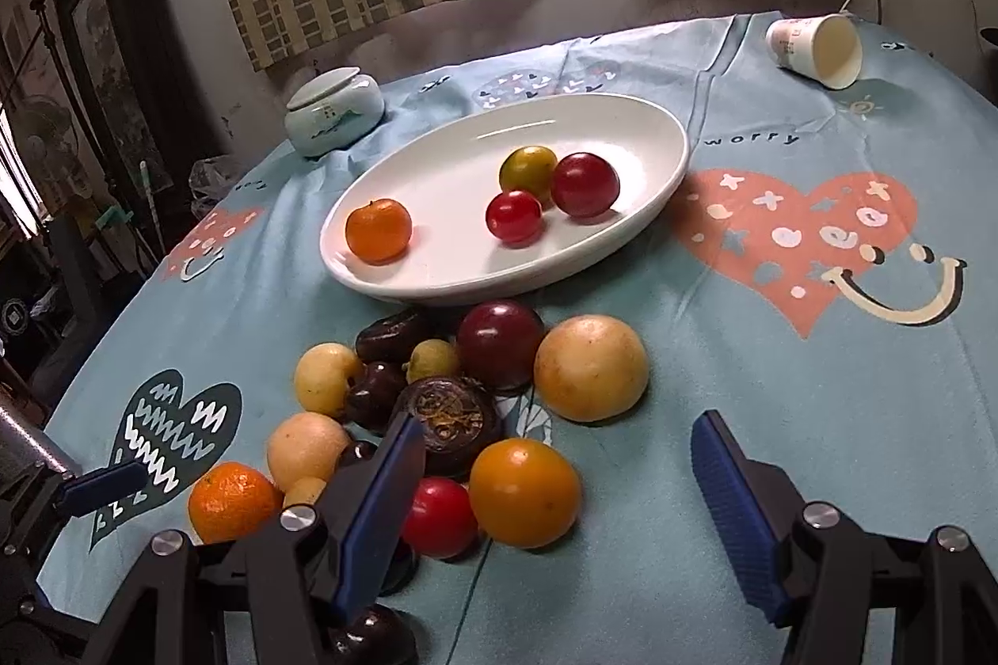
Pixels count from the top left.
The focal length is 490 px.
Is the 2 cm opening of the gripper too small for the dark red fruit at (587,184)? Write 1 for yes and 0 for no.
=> 1
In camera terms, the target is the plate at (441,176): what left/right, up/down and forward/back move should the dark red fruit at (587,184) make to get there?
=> 11.4 cm to the left; 3.6 cm up; 12.0 cm forward
